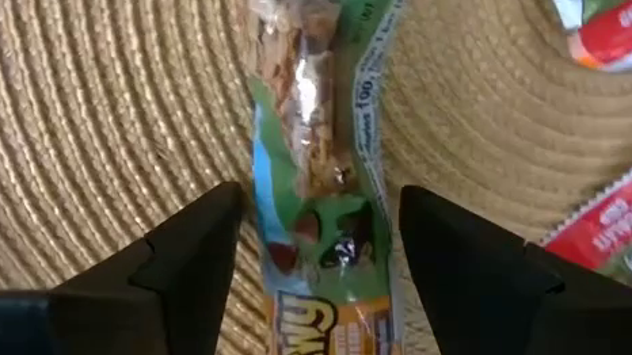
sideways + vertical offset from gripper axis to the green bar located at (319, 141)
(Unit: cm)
left by 0.4, then up by 2.4
